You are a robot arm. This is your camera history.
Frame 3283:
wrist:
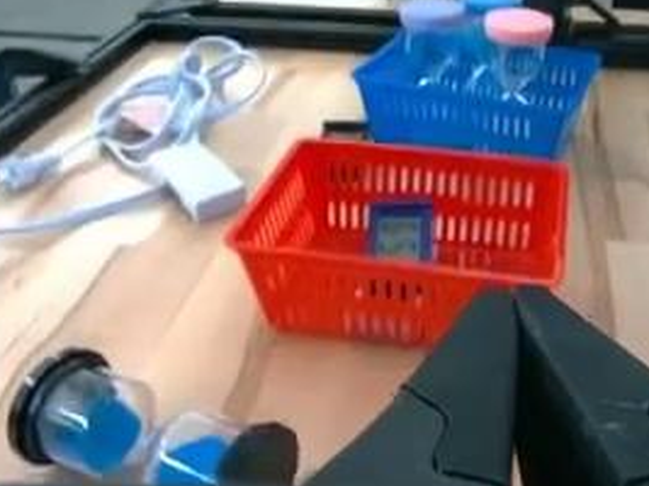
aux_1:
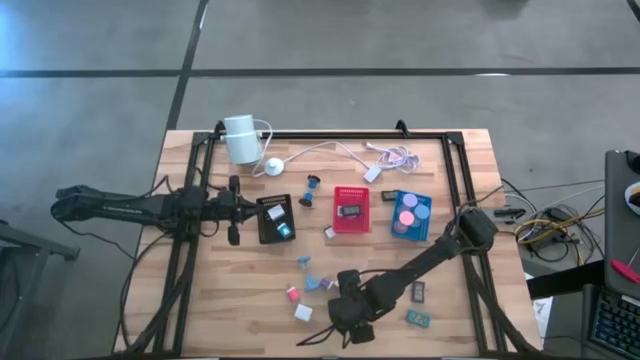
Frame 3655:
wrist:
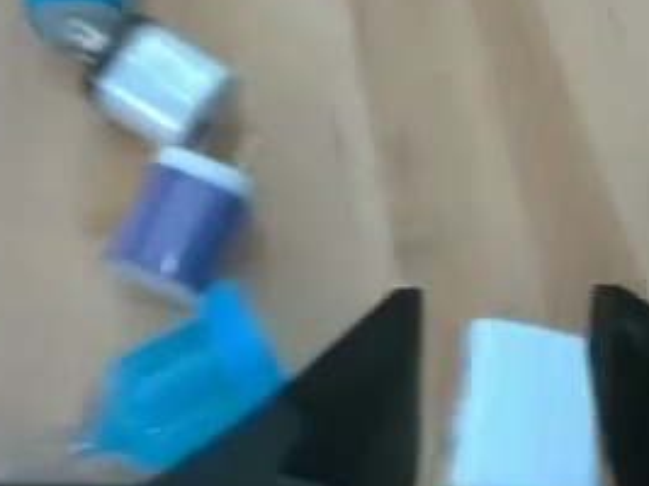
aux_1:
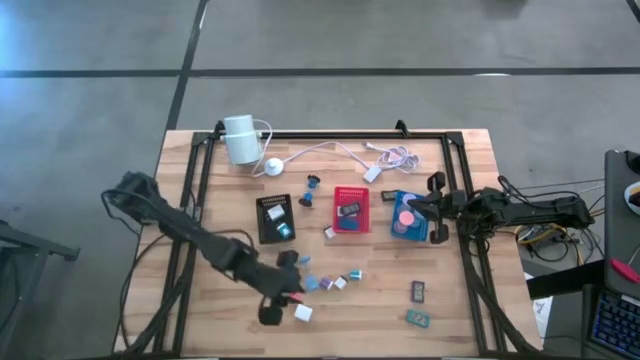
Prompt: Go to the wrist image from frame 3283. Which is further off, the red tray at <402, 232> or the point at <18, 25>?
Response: The point at <18, 25>.

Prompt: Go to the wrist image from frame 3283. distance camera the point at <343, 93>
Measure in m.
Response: Around 0.641 m.

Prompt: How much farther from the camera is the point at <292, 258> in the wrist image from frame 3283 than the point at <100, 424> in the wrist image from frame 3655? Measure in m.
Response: 0.155 m.

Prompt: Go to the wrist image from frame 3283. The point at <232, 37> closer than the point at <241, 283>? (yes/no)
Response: No.

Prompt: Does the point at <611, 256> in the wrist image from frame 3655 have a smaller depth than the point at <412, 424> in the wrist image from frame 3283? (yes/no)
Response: No.

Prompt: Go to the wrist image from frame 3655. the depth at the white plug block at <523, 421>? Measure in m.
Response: Around 0.203 m.

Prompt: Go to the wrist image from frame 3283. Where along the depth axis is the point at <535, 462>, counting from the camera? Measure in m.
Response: Around 0.085 m.

